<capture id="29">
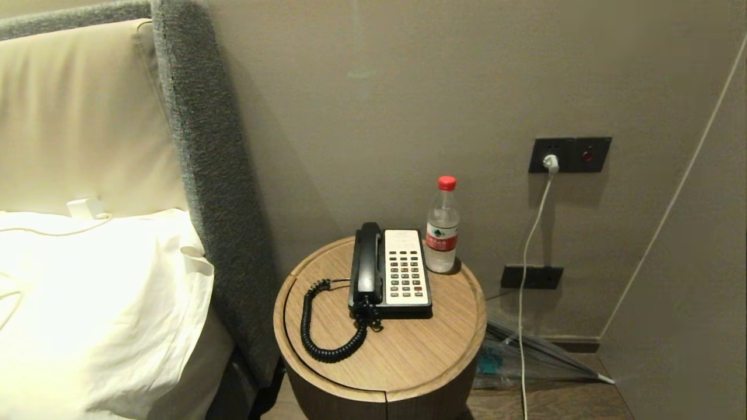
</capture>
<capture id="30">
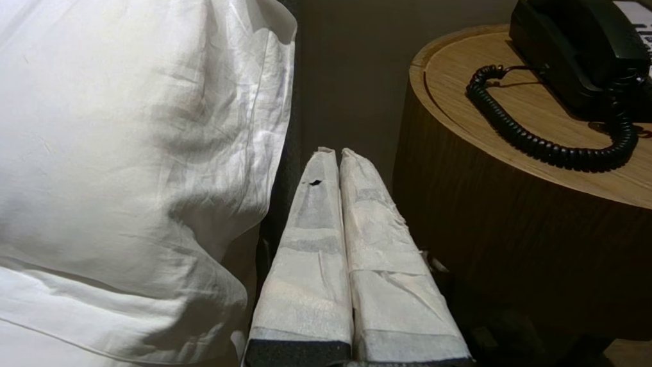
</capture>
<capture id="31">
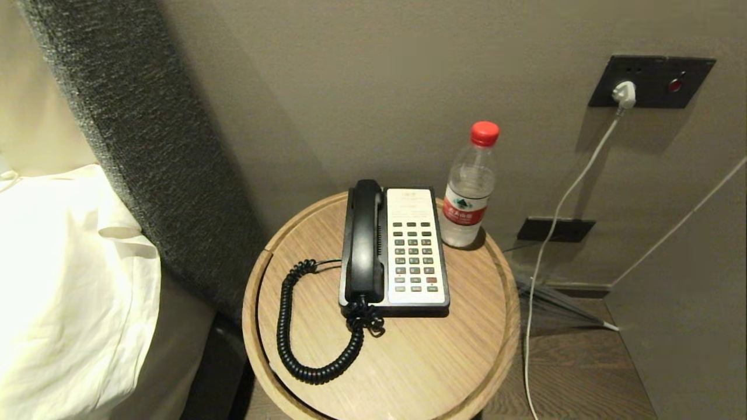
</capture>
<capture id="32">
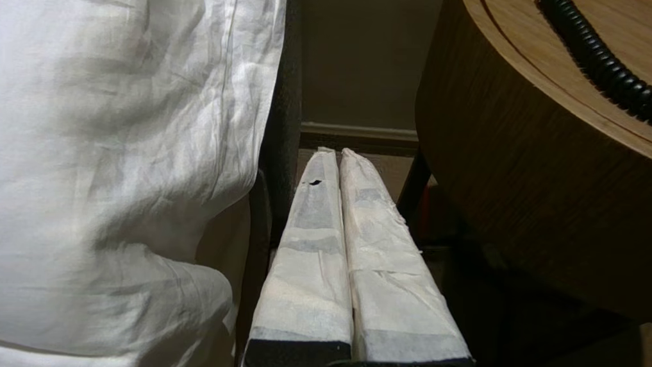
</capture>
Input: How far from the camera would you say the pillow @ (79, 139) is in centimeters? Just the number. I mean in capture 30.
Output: 26.0
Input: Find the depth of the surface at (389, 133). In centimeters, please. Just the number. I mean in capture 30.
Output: 83.7
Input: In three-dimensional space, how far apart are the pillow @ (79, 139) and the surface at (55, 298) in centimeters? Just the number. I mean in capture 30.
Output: 10.1
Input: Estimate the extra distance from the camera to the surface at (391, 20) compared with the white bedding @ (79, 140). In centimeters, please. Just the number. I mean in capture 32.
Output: 49.6
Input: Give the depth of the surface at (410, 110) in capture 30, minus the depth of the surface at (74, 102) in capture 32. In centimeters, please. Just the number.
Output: 28.3
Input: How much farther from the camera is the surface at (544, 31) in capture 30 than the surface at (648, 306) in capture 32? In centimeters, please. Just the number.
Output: 16.3
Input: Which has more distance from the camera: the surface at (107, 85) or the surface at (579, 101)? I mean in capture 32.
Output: surface at (579, 101)
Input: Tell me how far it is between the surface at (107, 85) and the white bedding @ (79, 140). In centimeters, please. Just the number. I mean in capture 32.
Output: 3.1
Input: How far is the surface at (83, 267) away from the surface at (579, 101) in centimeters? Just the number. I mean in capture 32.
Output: 28.2
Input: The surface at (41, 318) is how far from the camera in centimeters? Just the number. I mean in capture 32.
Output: 16.5
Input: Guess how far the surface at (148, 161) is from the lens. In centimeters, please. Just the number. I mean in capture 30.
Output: 27.1
